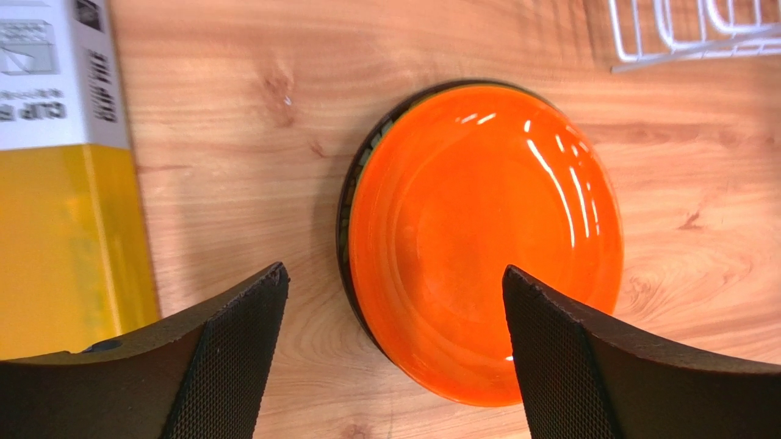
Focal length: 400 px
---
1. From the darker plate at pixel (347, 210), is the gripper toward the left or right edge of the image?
right
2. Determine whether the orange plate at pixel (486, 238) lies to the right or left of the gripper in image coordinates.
right
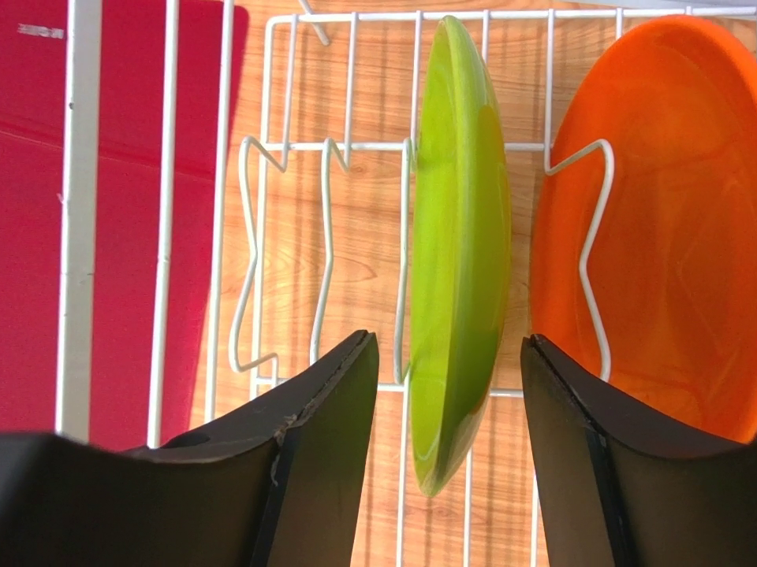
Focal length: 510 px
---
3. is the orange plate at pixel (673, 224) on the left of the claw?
No
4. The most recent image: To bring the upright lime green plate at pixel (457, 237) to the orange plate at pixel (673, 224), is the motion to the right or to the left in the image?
right
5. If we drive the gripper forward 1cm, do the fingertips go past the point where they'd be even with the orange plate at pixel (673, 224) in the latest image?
No
